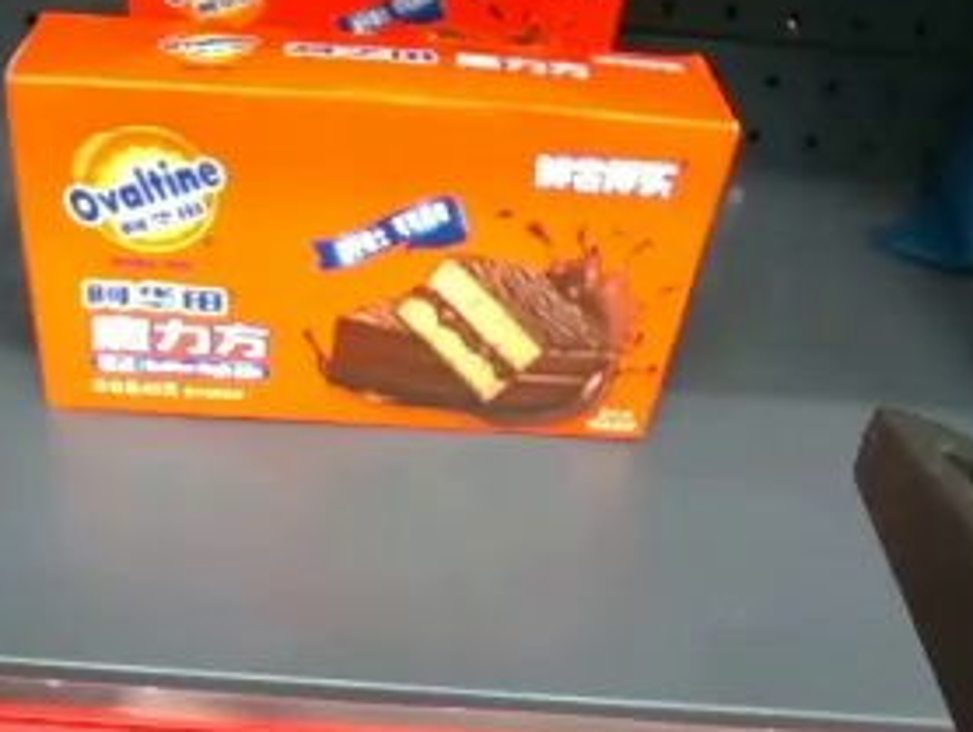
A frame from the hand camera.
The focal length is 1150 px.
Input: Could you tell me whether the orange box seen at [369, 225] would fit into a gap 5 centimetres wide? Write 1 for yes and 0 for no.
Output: 0
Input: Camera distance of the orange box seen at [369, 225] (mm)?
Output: It's roughly 299 millimetres from the lens.
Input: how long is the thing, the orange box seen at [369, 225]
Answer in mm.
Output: Somewhere around 179 millimetres.
